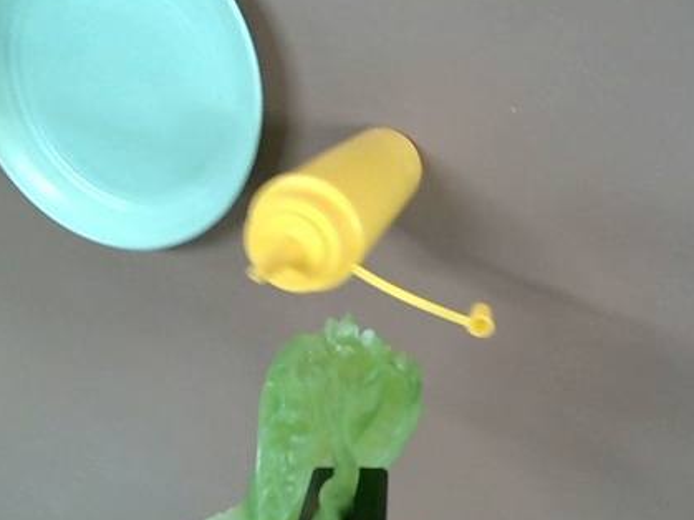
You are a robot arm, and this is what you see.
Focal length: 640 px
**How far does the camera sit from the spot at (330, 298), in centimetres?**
about 42.1 centimetres

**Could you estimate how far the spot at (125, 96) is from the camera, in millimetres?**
about 411 millimetres

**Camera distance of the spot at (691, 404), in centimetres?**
about 36.7 centimetres

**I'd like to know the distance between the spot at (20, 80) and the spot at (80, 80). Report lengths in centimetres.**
about 4.1 centimetres

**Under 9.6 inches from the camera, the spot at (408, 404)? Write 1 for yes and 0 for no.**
1

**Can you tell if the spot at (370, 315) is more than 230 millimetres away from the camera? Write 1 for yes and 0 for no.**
1

